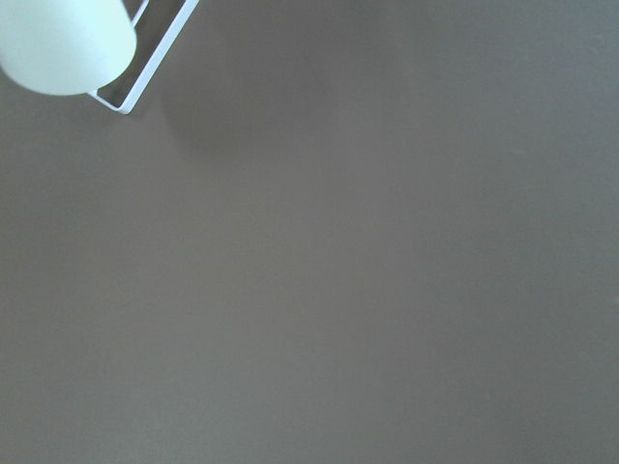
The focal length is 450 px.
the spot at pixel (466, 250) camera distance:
357 mm
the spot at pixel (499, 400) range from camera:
360 mm
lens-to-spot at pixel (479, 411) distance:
361 mm
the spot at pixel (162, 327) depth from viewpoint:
370 mm
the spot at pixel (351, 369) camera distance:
364 mm
